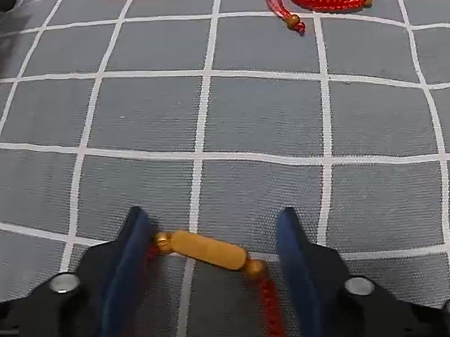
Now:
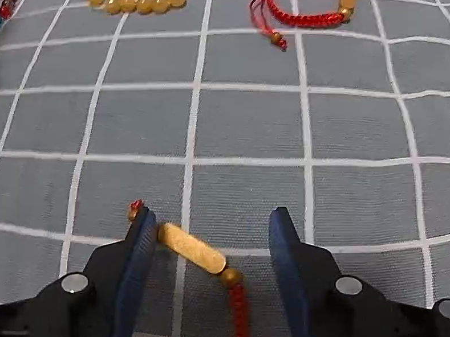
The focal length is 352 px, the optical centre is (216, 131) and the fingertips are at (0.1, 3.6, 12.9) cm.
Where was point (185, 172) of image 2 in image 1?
[193, 168]
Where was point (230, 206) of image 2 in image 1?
[243, 205]
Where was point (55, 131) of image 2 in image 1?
[53, 123]
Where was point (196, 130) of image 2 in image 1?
[206, 121]
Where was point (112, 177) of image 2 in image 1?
[115, 173]
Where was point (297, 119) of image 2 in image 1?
[316, 110]
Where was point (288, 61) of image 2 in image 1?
[306, 47]
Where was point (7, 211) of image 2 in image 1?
[4, 208]
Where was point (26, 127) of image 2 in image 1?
[24, 118]
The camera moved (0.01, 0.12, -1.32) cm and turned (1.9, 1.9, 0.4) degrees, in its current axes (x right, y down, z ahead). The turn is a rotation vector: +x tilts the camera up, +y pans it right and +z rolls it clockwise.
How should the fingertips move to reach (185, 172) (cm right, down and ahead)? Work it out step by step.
Same point in image 1: (193, 168)
Lens distortion: small
With the camera's turn undone = (193, 168) rotated by (-1.9, -1.9, -0.4) degrees = (181, 180)
Shift in y = 180 - 172 = 8 px, too small to triangulate
Depth: about 14.4 cm
Right of the camera = (x - centre x) * depth / focal length = (185 - 216) * 14.4 / 352 = -1.3 cm
Down from the camera = (y - centre y) * depth / focal length = (172 - 131) * 14.4 / 352 = 1.7 cm
Offset = (right, down, depth) - fingertips = (-1.3, 1.7, 14.4) - (0.1, 3.6, 12.9) = (-1.4, -1.9, 1.5) cm
Between the fingers? no
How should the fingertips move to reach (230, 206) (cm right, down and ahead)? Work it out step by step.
Same point in image 1: (243, 205)
Lens distortion: small
With the camera's turn undone = (243, 205) rotated by (-1.9, -1.9, -0.4) degrees = (232, 217)
Shift in y = 217 - 206 = 11 px
Pixels from centre = 217 - 131 = 86 px
Depth = (focal length * move down - pixels from centre * move ahead) / shift = (352 * 0.12 - 86 * (-1.32)) / 11 = (42.24 - (-113.52)) / 11 = 155.76 / 11 = 14.2 cm
Right of the camera = (x - centre x) * depth / focal length = (230 - 216) * 14.2 / 352 = 0.6 cm
Down from the camera = (y - centre y) * depth / focal length = (206 - 131) * 14.2 / 352 = 3.0 cm
Offset = (right, down, depth) - fingertips = (0.6, 3.0, 14.2) - (0.1, 3.6, 12.9) = (0.5, -0.6, 1.3) cm
Between the fingers? maybe
